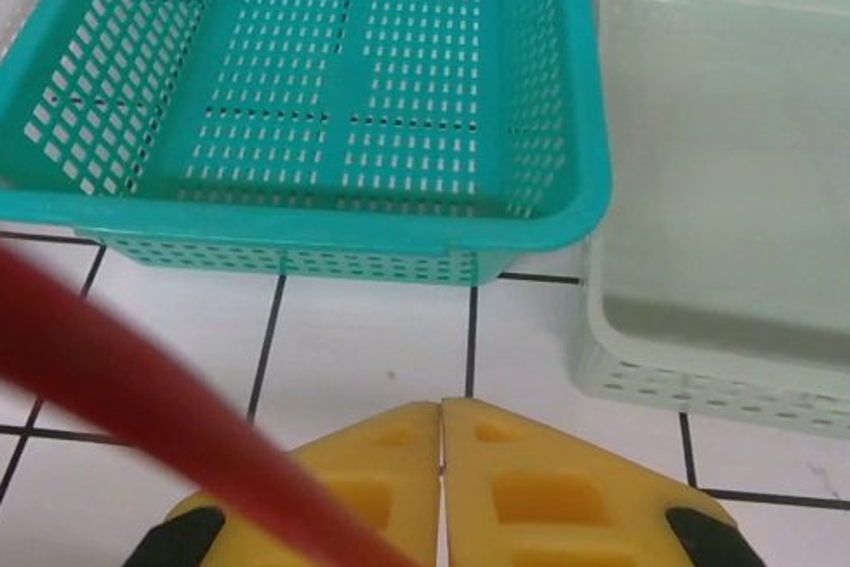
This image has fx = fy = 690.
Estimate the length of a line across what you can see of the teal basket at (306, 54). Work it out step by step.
Physical size ≈ 26.1 cm
Opposite edges: (35, 11), (595, 46)
Size in the image = sqrt((595 - 35)^2 + (46 - 11)^2) = 561 px
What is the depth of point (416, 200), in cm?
38.4
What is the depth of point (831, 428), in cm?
29.9
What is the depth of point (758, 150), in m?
0.409
